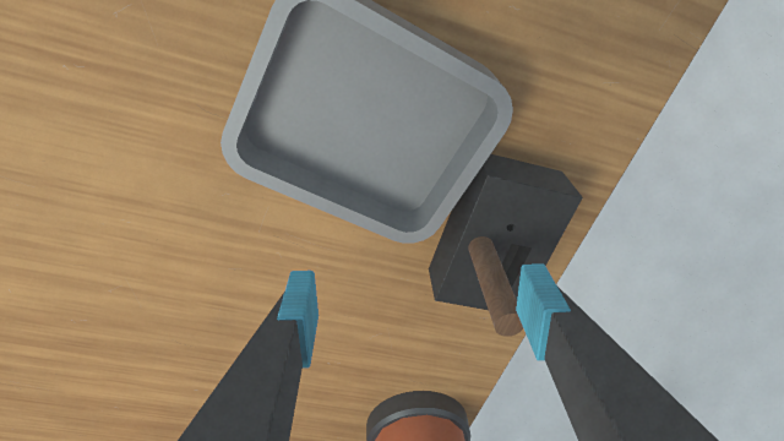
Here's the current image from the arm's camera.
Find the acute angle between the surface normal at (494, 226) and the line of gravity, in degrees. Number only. 0
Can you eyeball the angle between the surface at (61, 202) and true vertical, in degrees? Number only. 90
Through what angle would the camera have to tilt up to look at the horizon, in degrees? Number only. 58
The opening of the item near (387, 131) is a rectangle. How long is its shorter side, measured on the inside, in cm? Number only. 9
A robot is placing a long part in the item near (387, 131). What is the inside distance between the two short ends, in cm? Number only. 12
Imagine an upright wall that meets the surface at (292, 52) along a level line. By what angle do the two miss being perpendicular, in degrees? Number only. 0
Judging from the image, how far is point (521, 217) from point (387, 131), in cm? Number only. 9
